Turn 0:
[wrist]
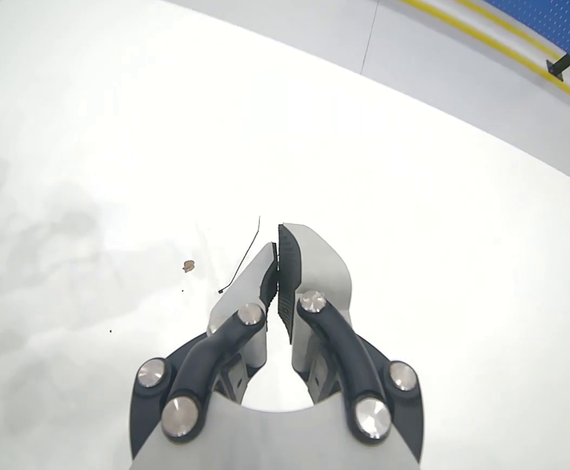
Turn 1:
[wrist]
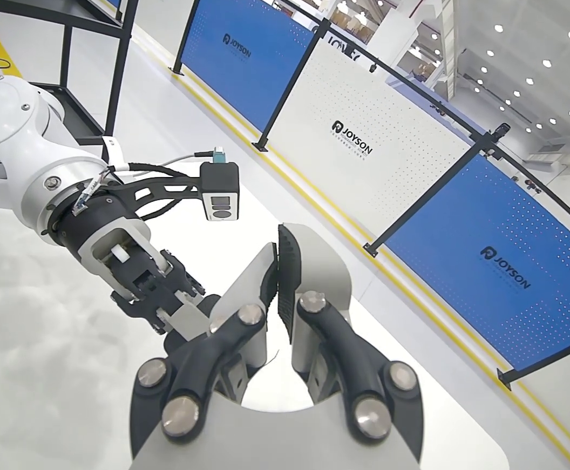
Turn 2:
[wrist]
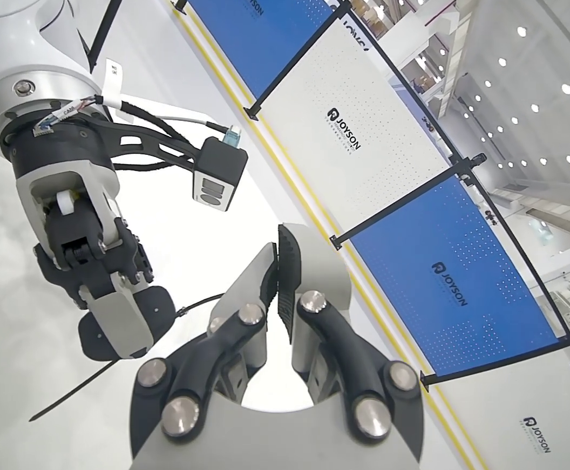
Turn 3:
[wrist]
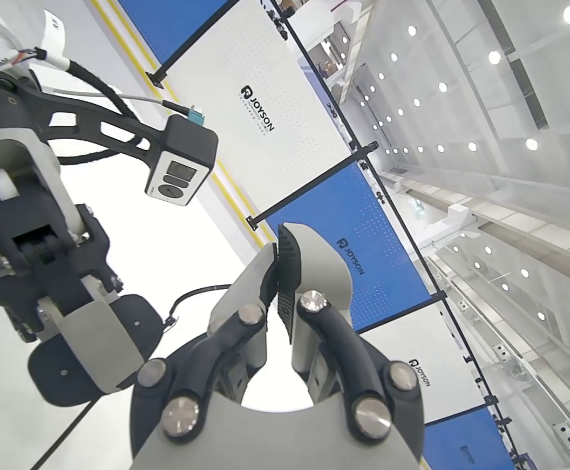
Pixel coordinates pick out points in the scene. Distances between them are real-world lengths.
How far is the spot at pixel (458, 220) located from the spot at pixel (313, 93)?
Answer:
Roughly 4017 mm
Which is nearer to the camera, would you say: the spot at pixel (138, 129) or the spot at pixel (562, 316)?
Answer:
The spot at pixel (138, 129)
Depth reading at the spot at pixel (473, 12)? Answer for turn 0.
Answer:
Roughly 1526 mm
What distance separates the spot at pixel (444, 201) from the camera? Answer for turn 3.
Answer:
Roughly 4997 mm
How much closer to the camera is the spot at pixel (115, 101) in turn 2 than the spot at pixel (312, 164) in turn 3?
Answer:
1507 mm
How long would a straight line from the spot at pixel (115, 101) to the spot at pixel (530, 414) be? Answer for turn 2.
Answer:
Roughly 3053 mm
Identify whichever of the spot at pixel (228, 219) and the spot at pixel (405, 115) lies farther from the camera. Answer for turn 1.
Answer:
The spot at pixel (405, 115)
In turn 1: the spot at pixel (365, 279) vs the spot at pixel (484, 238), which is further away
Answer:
The spot at pixel (365, 279)
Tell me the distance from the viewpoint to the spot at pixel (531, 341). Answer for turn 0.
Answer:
Roughly 338 mm
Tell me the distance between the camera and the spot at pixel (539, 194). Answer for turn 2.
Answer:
Roughly 4951 mm
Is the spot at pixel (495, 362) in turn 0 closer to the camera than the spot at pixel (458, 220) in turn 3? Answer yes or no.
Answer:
Yes
